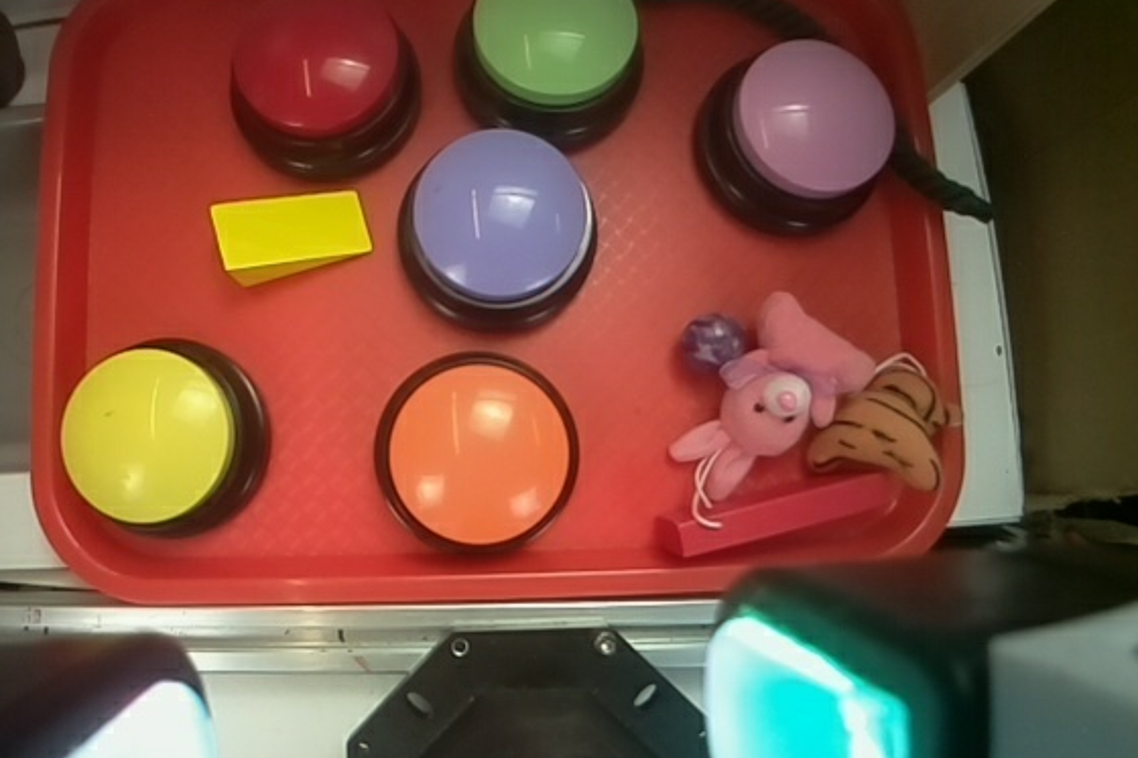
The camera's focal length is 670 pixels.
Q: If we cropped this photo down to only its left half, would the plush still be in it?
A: no
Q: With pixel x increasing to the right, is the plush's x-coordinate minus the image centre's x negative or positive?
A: positive
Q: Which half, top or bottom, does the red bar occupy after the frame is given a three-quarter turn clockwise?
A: top
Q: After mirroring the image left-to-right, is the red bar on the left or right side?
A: left
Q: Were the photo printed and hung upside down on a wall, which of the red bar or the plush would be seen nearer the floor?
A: the plush
